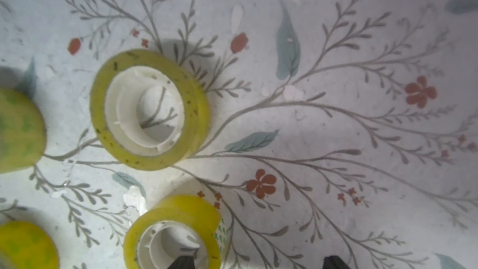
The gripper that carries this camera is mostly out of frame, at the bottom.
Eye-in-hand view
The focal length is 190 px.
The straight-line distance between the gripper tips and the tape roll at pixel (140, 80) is 10.0 cm.
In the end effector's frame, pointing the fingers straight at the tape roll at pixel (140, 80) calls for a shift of 5.5 cm left and 7.8 cm up.
